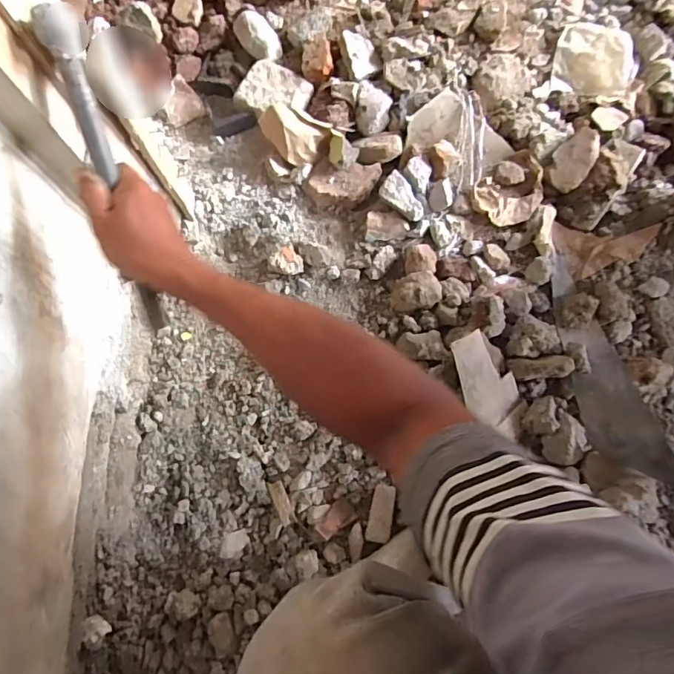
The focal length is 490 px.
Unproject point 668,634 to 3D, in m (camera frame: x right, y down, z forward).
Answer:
(0.113, 0.101, 0.171)

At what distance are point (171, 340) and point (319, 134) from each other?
15.53 inches

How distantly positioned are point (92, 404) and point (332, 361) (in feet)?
1.224

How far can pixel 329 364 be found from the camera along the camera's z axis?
1.181 ft

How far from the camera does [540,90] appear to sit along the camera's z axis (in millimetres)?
811

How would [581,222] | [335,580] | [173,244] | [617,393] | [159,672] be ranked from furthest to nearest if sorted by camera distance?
[581,222]
[617,393]
[159,672]
[173,244]
[335,580]

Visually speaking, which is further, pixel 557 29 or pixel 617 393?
pixel 557 29

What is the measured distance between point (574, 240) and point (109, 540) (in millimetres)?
776

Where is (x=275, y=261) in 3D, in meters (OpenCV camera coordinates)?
(-0.092, -0.112, 0.717)

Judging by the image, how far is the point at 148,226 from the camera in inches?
15.76

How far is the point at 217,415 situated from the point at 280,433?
95 millimetres

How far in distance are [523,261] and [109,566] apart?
28.16 inches

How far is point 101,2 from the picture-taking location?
0.865 meters

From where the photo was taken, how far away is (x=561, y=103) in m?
0.811

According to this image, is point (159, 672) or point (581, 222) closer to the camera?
point (159, 672)

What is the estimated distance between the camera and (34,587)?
471 mm

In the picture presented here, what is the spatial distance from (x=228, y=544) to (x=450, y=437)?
46.8cm

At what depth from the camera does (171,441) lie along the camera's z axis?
0.686m

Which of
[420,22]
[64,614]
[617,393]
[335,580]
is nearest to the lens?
[335,580]

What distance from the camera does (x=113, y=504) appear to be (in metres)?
0.636

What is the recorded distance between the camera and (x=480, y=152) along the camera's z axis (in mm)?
778

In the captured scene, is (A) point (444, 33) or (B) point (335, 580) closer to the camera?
(B) point (335, 580)

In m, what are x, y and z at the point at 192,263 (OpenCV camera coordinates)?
(-0.118, -0.060, 0.396)
